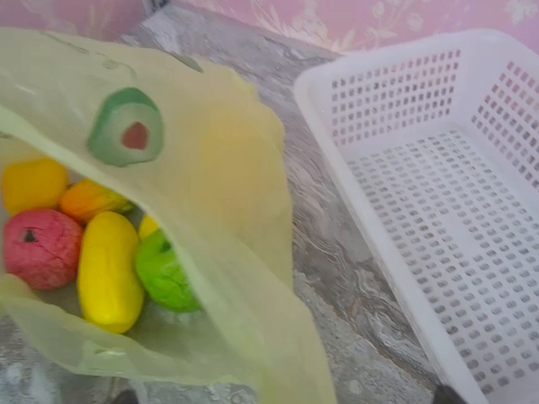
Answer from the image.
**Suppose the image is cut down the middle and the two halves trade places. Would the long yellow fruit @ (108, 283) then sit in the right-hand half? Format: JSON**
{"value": "yes"}

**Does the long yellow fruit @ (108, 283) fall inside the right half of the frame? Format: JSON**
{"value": "no"}

